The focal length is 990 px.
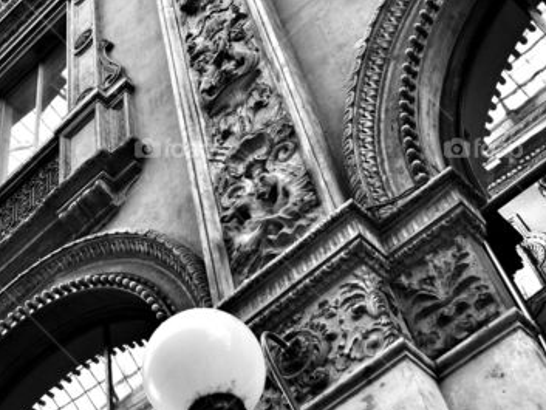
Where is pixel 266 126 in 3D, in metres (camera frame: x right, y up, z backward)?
(-0.04, 0.41, -5.20)

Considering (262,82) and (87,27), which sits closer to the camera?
(262,82)

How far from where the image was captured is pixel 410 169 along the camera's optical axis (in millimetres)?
4522

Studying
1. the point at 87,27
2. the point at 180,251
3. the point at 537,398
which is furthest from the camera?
the point at 87,27

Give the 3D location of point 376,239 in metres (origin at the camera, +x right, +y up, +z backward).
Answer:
(0.43, -0.14, -4.25)

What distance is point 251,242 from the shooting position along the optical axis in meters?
4.71

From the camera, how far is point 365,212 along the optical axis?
4269 millimetres

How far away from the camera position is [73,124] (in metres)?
6.95

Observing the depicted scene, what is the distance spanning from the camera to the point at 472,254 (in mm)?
4012

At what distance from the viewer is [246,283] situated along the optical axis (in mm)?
4371

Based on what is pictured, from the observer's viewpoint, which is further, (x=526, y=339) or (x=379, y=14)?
(x=379, y=14)

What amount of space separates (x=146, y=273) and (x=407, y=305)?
6.39ft

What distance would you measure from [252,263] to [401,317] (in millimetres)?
895

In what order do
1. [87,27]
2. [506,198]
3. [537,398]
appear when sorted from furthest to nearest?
[87,27]
[506,198]
[537,398]

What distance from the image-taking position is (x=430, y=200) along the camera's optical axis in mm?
4219

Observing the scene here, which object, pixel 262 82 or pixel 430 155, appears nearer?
pixel 430 155

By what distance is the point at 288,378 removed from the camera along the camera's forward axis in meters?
3.98

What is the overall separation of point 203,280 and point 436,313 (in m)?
1.45

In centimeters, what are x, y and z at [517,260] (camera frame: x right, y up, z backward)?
(100, -23, -428)

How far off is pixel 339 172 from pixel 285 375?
115cm

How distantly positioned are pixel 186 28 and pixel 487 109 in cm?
219

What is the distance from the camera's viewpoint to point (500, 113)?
13153 mm

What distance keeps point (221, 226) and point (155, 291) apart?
0.69 metres
